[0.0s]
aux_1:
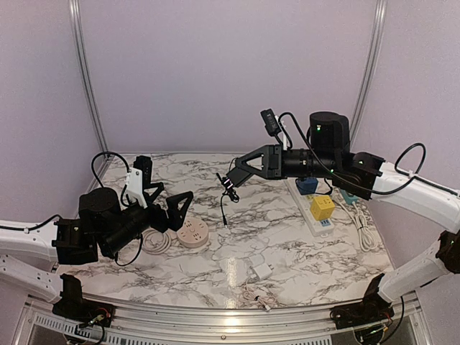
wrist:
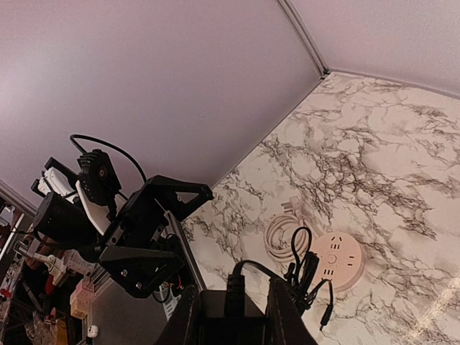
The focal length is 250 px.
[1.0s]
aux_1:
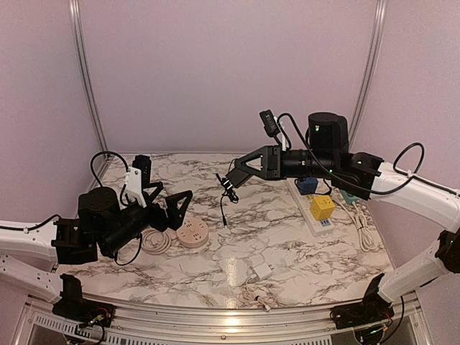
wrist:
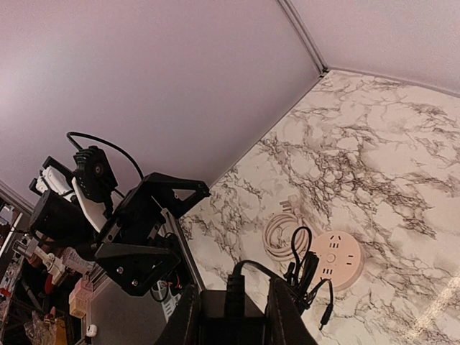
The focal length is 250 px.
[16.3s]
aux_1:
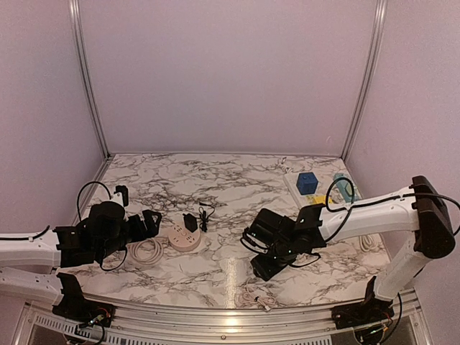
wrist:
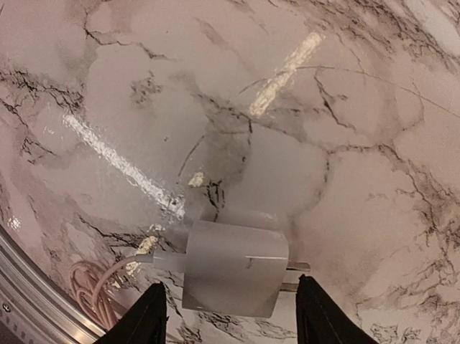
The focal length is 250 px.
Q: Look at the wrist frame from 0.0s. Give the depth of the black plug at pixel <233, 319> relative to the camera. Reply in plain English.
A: 7.2 cm or so.
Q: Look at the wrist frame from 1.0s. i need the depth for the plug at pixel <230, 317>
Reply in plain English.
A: Approximately 7.3 cm.
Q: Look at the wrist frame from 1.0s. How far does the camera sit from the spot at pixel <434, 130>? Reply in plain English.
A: About 37.5 cm.
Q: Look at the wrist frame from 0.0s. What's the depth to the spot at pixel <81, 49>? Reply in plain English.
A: Looks like 51.7 cm.
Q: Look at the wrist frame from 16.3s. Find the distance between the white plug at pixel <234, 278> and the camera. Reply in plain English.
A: Maybe 9.5 cm.
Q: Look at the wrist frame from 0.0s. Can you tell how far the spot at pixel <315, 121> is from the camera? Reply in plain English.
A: Depth: 64.1 cm.
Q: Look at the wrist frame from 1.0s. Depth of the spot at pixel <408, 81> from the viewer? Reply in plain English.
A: Close to 49.0 cm.
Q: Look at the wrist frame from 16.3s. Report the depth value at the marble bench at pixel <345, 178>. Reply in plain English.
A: The camera is 11.4 cm from the marble bench at pixel <345, 178>.
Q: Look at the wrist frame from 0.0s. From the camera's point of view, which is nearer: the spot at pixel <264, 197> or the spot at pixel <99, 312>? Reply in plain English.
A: The nearer one is the spot at pixel <264, 197>.
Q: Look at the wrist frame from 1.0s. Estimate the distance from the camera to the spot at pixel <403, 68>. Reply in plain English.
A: 48.6 cm from the camera.
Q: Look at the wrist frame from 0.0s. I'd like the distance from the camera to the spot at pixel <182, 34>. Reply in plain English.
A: Its depth is about 60.7 cm.
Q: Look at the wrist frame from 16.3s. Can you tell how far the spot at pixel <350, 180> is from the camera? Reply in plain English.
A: Estimated at 11.4 cm.
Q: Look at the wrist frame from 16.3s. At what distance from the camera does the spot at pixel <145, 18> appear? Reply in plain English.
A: It's 10.5 cm away.
